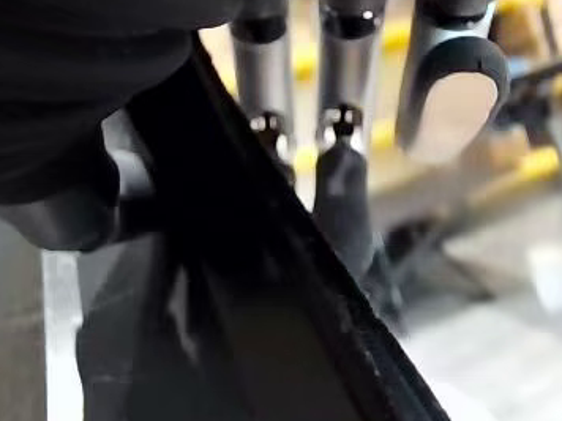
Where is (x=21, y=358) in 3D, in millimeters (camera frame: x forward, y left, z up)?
(112, 61, -34)

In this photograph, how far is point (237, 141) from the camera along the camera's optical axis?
91 mm

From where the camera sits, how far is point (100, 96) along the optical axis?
6.3 cm

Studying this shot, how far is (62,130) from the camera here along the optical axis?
6.6 centimetres

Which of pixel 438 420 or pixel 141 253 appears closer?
pixel 438 420

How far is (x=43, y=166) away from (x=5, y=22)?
0.092ft

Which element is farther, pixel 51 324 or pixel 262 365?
pixel 51 324

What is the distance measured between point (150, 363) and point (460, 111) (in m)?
0.094

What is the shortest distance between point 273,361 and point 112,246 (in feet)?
0.153

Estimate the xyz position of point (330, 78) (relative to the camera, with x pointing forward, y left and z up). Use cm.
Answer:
(13.5, -1.4, 3.8)

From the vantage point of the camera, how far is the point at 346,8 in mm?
115

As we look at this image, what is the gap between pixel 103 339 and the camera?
9.5 cm

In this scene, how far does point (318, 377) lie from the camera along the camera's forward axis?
7.0 centimetres

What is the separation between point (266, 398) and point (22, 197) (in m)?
0.051

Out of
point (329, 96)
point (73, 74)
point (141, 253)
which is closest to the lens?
point (73, 74)

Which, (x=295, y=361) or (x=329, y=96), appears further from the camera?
(x=329, y=96)

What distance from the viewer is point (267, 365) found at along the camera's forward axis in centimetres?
7.4

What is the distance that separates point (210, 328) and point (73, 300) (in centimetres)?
4.4

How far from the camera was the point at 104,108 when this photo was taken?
0.067m

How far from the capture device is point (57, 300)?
11.1 cm

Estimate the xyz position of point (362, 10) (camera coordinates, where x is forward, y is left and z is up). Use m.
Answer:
(0.116, -0.020, 0.050)

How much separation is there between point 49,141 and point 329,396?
5.4 centimetres

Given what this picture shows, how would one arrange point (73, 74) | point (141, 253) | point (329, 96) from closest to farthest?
point (73, 74), point (141, 253), point (329, 96)
